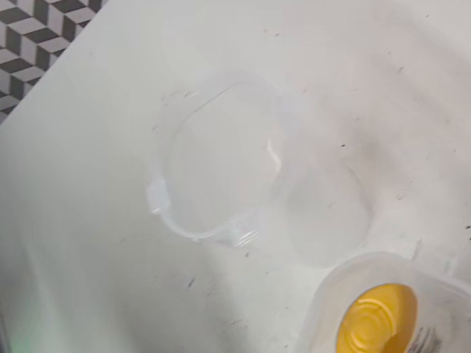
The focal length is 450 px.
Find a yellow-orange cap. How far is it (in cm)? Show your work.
Pixel: (376, 330)
Edge pixels: (342, 319), (409, 341)
Apparent size = √((409 − 342)² + (341 − 319)²) = 71 px
True size ≈ 2.7 cm
Depth = focal length × true size / apparent size = 450 × 2.7 / 71 = 17.1 cm
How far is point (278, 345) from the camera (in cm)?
31.6
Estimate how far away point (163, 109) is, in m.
0.44
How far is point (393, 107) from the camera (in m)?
0.34
